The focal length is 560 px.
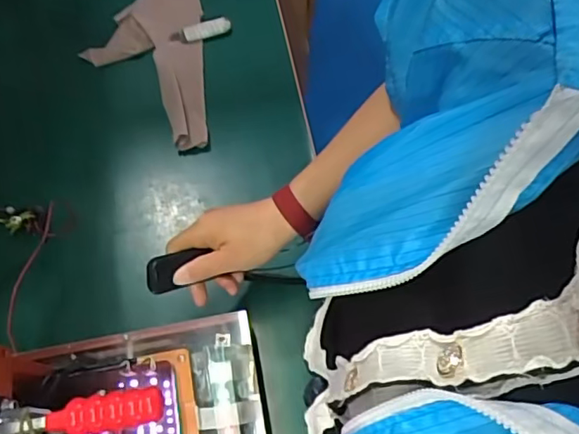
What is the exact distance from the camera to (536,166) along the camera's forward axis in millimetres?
207

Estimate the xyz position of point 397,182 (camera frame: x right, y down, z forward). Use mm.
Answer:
(54, -17, 279)

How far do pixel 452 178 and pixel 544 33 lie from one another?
0.226ft

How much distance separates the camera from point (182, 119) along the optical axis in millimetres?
684

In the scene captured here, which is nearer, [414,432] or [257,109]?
[414,432]

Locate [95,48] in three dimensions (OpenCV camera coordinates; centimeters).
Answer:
(-25.1, -21.8, 70.8)

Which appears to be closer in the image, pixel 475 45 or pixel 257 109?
pixel 475 45

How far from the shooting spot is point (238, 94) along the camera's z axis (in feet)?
2.292

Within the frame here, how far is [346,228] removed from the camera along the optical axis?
0.308 metres

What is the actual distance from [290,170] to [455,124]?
1.625ft

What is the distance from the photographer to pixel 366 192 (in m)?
0.303

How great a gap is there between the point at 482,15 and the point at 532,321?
0.419 ft

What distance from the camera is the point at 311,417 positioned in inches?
17.97

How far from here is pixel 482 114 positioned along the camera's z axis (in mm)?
236

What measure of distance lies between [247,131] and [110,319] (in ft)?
0.921

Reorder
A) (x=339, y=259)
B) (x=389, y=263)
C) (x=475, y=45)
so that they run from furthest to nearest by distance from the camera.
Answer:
(x=339, y=259) > (x=389, y=263) > (x=475, y=45)

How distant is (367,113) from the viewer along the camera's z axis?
0.482m

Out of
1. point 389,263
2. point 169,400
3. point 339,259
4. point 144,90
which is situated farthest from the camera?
point 144,90

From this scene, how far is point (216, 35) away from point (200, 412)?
0.470 metres

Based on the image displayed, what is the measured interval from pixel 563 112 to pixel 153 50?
24.30 inches

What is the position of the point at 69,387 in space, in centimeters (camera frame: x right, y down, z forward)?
(-18.4, 14.3, 47.0)

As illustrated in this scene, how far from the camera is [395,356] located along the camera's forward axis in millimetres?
265

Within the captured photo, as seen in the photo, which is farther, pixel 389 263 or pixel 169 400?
pixel 169 400
